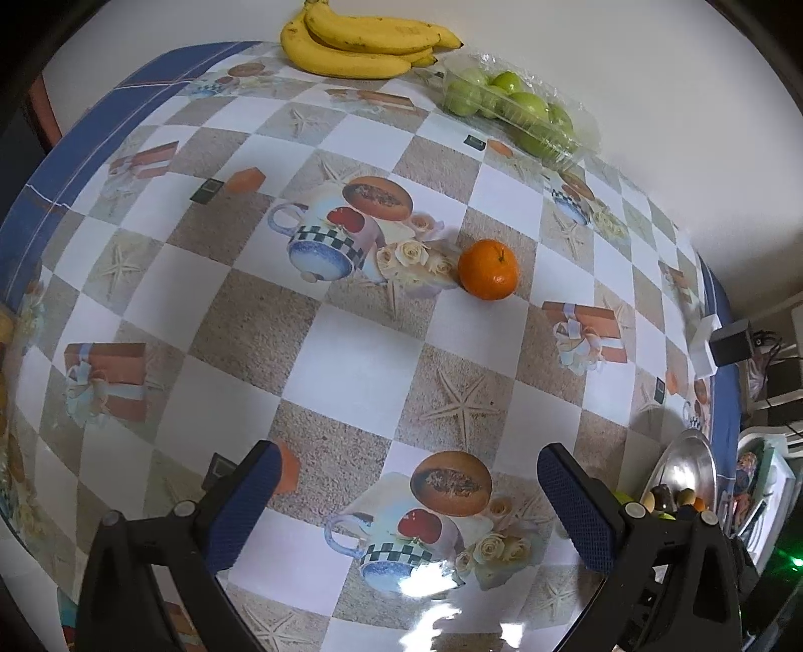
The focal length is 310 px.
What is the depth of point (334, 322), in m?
0.18
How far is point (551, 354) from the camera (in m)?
0.21
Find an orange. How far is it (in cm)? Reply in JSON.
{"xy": [488, 269], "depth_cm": 17.7}
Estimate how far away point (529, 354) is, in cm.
20.5
